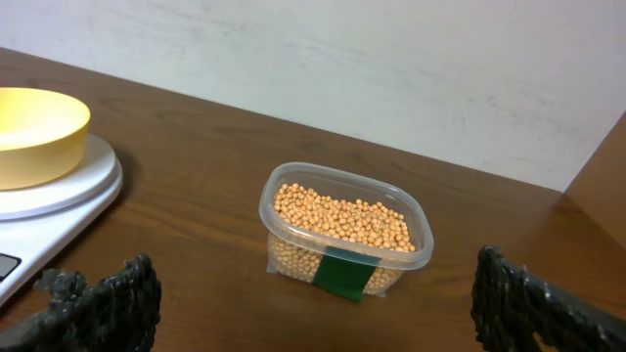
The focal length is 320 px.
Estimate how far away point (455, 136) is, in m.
0.62
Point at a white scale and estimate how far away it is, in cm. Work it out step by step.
Position in the image: (49, 210)
Opposite edges: (20, 189), (69, 241)
Apparent size = √((69 − 20)² + (241 − 189)²) = 71 px
Physical size ≈ 5.7 cm
Distance = focal length × physical size / apparent size = 320 × 5.7 / 71 = 25.7 cm
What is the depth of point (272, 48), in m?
0.55
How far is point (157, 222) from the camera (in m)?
0.32
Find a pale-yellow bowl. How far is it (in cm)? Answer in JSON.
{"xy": [44, 116], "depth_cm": 31.2}
